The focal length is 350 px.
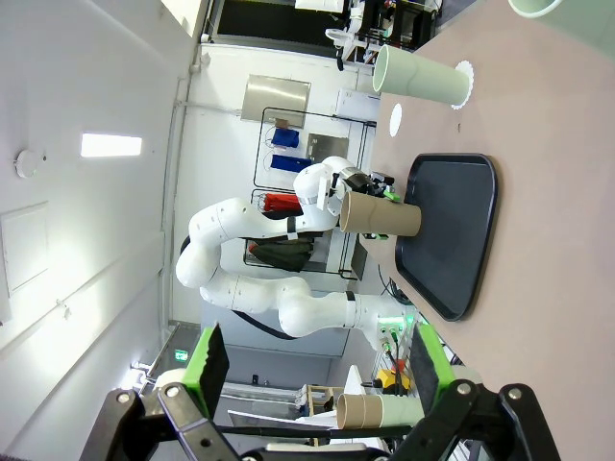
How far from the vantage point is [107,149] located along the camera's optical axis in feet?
8.798

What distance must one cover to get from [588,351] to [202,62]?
189.60 inches

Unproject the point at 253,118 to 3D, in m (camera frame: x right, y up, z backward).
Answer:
(-0.725, 1.581, -4.156)

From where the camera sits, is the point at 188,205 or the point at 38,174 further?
the point at 188,205

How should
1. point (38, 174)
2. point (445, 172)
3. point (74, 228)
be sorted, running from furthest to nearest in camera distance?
point (74, 228) > point (38, 174) > point (445, 172)

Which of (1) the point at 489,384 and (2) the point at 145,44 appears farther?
(2) the point at 145,44

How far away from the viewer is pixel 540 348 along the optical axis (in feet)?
1.029

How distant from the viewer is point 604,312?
0.231 metres

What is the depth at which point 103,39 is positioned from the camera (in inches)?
84.58

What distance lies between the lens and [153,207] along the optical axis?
3.913 metres

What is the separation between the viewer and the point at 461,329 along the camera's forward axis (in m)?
0.490

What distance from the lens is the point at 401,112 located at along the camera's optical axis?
0.886 m

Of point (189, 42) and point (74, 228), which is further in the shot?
point (189, 42)

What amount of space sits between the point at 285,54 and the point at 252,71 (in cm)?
49.0

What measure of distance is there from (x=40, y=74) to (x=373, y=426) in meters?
2.602

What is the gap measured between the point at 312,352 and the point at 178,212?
2614mm

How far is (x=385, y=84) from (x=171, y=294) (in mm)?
4872

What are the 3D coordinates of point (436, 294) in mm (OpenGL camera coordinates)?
(226, -91, -590)

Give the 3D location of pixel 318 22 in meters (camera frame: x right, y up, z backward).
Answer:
(0.106, 2.941, -3.969)

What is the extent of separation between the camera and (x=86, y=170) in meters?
2.404

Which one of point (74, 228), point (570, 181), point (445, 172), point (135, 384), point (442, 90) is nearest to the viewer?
point (570, 181)

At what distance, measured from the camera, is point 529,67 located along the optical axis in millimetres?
355

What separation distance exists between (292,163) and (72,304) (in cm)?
292.1
